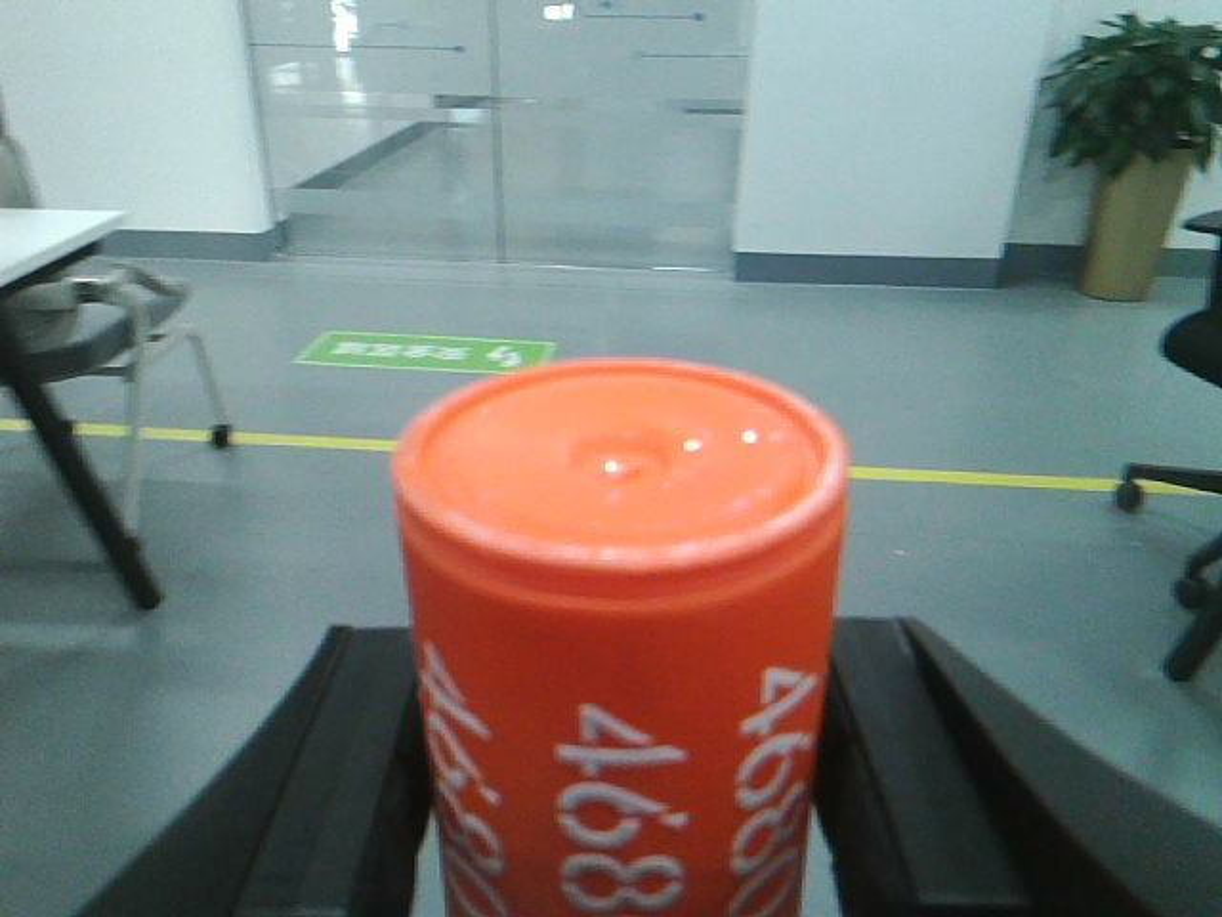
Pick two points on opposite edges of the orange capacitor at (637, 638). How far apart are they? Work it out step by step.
Physical span ~ 3.9 cm
Opposite edges: (415, 638), (831, 638)
Span in the image = 831 - 415 = 416 px
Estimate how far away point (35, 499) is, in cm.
211.0
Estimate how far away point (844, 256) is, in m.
3.428
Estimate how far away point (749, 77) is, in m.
3.233
